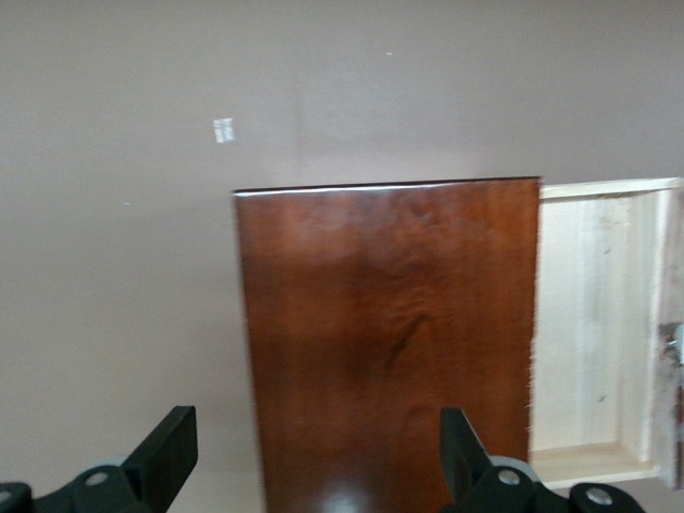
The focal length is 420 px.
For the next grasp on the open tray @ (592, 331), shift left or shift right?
right
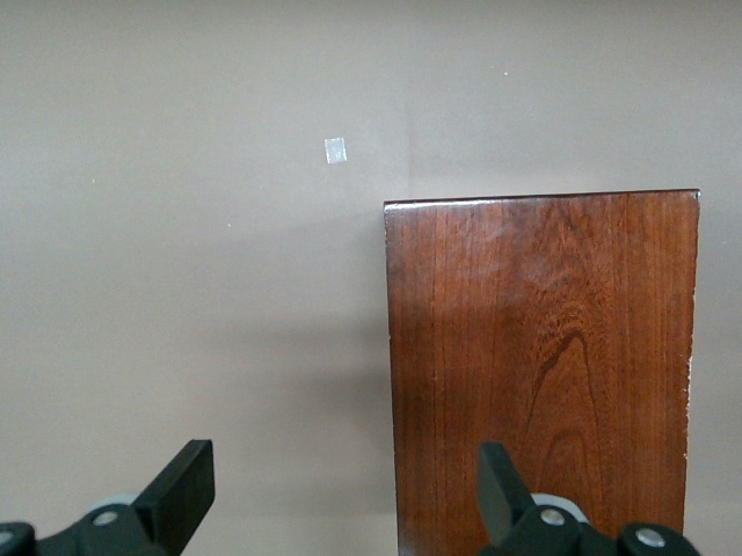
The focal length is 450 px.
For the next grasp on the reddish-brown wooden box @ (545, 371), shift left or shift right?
right
